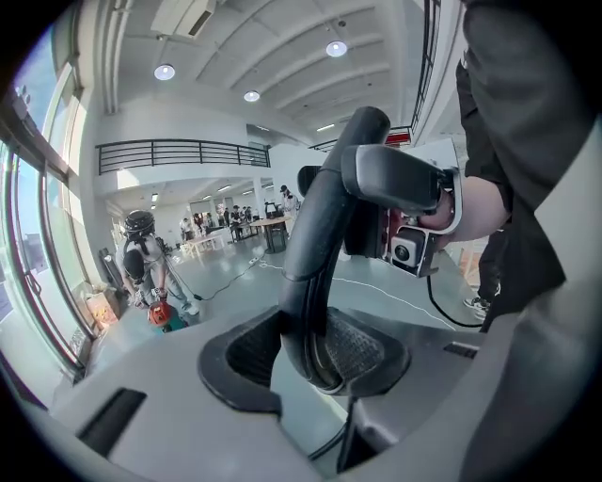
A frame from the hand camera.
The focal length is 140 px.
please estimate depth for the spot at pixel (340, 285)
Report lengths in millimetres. about 1772 mm
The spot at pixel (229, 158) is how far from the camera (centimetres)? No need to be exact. about 452 cm
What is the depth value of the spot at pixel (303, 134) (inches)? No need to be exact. about 304 in
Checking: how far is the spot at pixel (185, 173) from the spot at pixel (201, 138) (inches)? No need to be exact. about 57 in
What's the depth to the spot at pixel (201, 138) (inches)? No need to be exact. about 142 in
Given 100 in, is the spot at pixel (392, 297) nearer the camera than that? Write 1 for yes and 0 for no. 1
